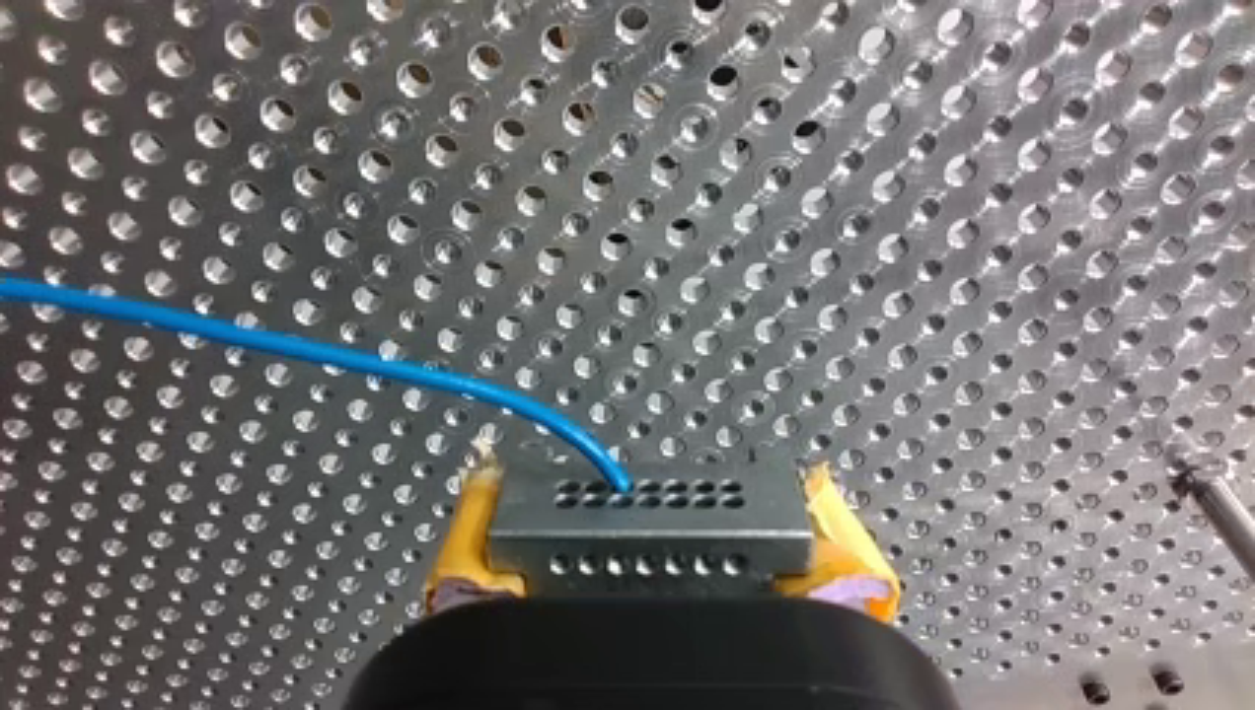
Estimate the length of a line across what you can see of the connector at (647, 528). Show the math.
Physical span ≈ 4.0 cm
Edges: (492, 528), (809, 528)
Span in the image = 809 - 492 = 317 px
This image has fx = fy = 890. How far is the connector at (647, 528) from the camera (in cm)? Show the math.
Distance = focal length · physical span / span in the image = 890 · 4.0 / 317 = 11.2 cm
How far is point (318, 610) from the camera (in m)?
0.36
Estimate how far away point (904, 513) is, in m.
0.33
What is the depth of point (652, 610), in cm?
8.3
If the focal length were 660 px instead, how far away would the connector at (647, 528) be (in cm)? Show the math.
Distance = focal length · physical span / span in the image = 660 · 4.0 / 317 = 8.3 cm
